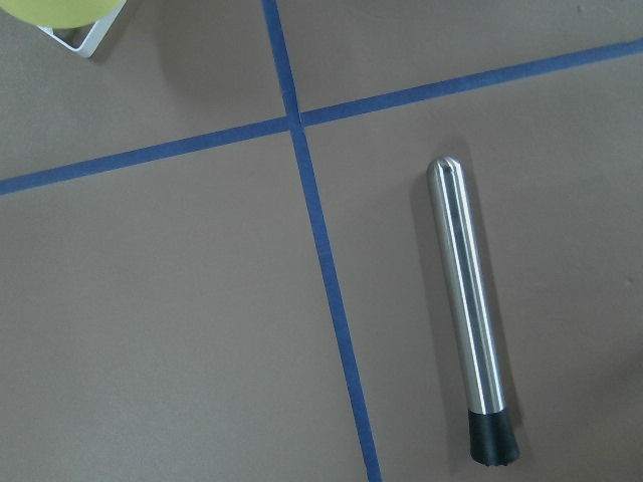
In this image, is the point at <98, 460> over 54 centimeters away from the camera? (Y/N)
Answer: N.
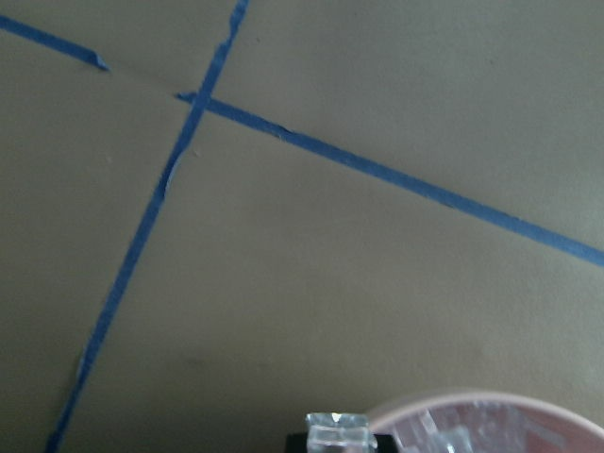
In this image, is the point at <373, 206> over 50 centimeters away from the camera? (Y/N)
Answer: N.
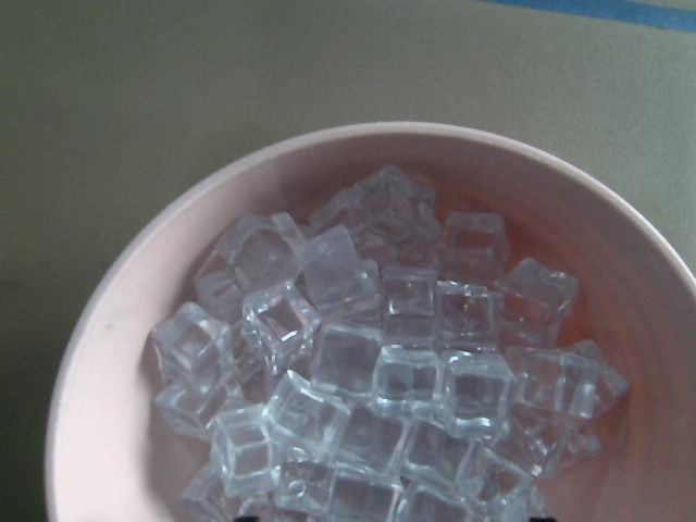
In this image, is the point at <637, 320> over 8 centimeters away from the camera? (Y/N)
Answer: Y.
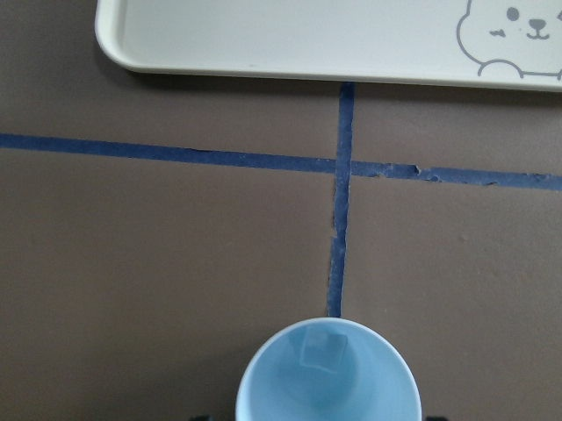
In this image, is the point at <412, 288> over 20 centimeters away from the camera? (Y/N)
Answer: Y.
